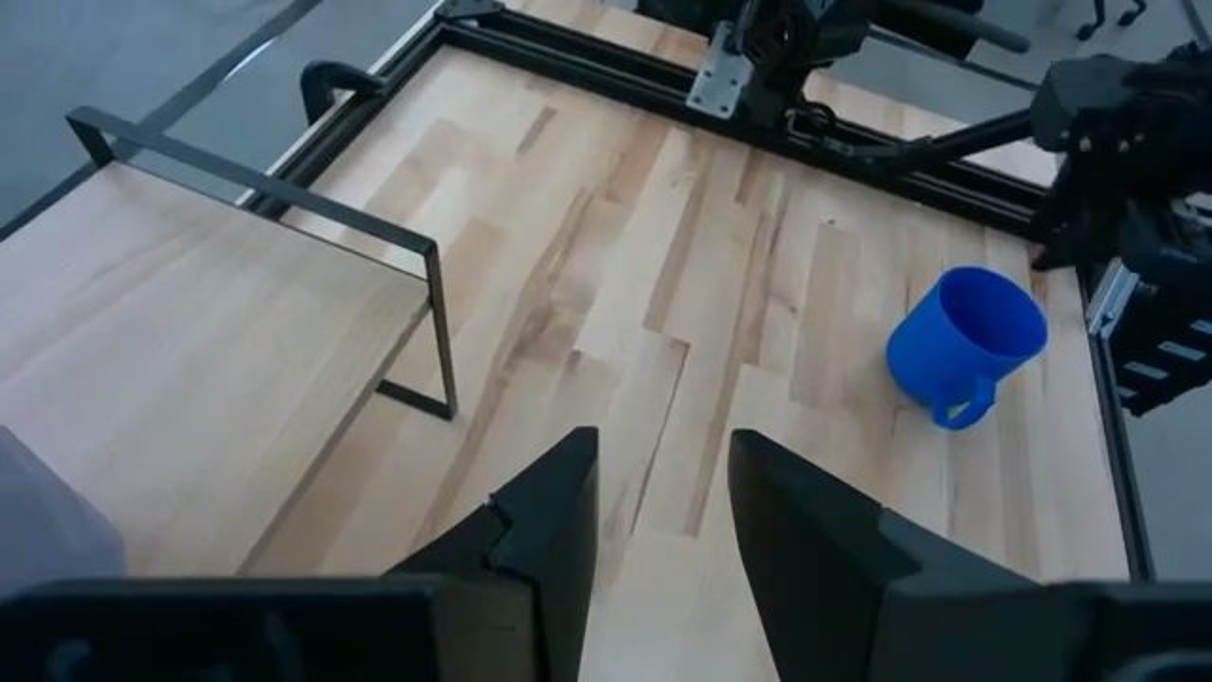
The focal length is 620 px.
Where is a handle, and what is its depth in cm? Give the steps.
Pixel: (953, 419)
Edges: (937, 426), (994, 388)
Apparent size = √((994 - 937)² + (426 - 388)²) = 69 px
Real size ≈ 5.4 cm
Depth = focal length × real size / apparent size = 620 × 5.4 / 69 = 48.5 cm
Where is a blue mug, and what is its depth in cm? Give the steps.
Pixel: (991, 305)
Edges: (916, 398), (1016, 284)
Apparent size = √((1016 - 916)² + (398 - 284)²) = 152 px
Real size ≈ 11.5 cm
Depth = focal length × real size / apparent size = 620 × 11.5 / 152 = 46.9 cm
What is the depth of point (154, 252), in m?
0.30
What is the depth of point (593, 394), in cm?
47.0
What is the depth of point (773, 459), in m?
0.09
